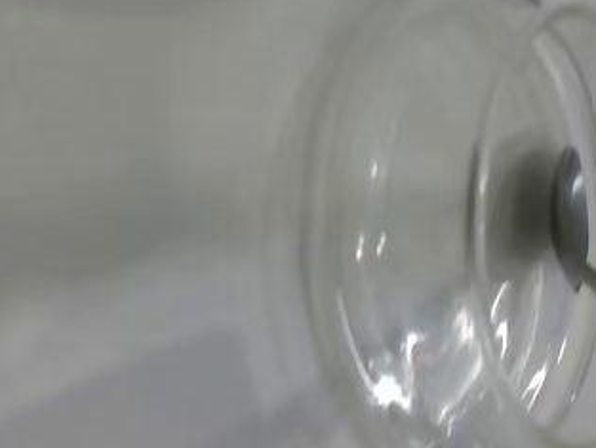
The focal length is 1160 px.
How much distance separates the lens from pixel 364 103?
0.623 ft

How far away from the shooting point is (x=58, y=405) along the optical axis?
0.470 ft

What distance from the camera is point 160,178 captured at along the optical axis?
0.156 metres

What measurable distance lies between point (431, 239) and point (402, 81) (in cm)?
2.9

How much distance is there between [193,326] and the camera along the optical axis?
161 millimetres

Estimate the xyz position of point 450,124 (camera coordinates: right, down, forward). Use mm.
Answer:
(28, -18, 209)

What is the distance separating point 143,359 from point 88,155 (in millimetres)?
28

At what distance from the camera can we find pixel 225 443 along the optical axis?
16.6cm

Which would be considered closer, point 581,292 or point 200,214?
point 200,214

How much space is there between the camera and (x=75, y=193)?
14.5 centimetres

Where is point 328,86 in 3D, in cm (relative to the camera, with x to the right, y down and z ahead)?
(0.5, -2.2, 18.3)

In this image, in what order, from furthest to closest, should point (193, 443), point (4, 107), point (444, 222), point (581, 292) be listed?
point (581, 292)
point (444, 222)
point (193, 443)
point (4, 107)

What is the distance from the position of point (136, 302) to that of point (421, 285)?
66 mm

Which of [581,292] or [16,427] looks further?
[581,292]

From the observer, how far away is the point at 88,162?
0.482 ft

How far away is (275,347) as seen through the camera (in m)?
0.174

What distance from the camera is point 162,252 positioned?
157mm

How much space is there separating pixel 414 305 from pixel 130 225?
0.066 m

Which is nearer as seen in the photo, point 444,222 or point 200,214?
point 200,214

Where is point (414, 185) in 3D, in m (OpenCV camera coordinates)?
(0.020, -0.007, 0.201)

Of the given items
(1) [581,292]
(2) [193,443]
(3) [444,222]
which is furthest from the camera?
(1) [581,292]

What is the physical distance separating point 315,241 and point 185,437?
0.125 feet
